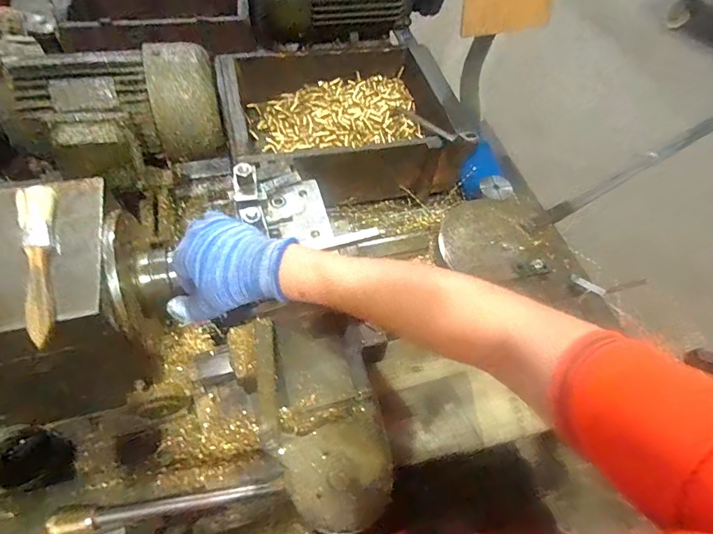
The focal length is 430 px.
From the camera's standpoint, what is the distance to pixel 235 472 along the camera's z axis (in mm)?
574

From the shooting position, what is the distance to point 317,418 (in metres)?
0.47

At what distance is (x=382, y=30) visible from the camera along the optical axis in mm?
906

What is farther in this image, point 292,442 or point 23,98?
point 23,98

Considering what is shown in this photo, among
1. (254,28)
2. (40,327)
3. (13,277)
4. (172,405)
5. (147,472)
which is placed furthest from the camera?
(254,28)

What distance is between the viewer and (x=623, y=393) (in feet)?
0.80

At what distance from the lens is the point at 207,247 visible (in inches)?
15.52

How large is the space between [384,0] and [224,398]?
0.79 meters

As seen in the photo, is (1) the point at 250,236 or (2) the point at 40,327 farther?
(1) the point at 250,236

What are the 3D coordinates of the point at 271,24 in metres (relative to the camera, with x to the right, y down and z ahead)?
(-0.166, -0.478, 0.866)

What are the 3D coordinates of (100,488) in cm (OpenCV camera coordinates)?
(-32.5, 28.3, 55.1)

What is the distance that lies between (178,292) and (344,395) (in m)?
0.21

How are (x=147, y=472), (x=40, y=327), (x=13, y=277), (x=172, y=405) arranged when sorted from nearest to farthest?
(x=40, y=327)
(x=13, y=277)
(x=172, y=405)
(x=147, y=472)

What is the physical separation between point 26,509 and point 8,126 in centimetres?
50.8

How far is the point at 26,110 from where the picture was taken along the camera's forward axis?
1.980 ft

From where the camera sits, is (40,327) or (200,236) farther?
(200,236)

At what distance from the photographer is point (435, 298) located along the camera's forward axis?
1.129ft

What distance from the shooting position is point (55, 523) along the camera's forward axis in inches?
15.75

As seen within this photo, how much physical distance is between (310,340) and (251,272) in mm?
135

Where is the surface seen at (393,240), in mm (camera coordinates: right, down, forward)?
(55, -39, 639)

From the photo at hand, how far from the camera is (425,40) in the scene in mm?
1384

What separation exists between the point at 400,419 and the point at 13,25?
3.948ft

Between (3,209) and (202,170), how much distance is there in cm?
48.5
